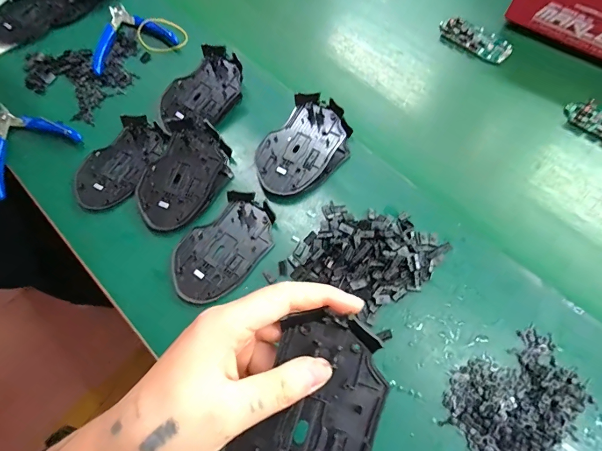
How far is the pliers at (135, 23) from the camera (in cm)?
47.5
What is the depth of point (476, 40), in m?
0.472
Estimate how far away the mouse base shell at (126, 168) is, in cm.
39.4
